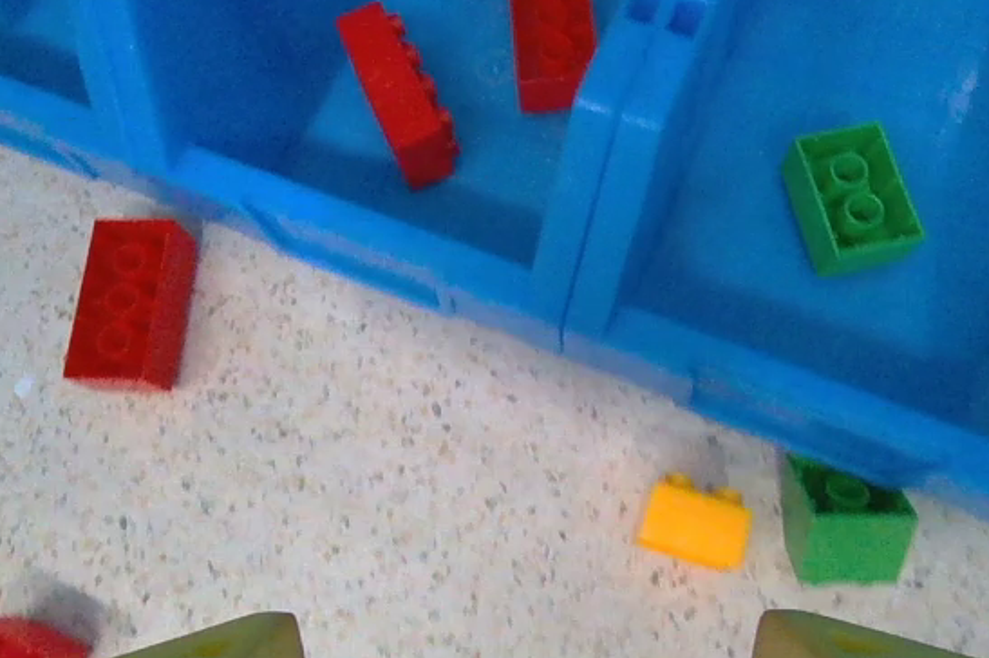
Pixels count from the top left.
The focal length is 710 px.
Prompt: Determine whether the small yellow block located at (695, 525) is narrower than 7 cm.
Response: Yes

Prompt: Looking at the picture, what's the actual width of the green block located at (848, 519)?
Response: 4 cm

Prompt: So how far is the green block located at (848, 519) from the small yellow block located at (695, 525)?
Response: 5 cm

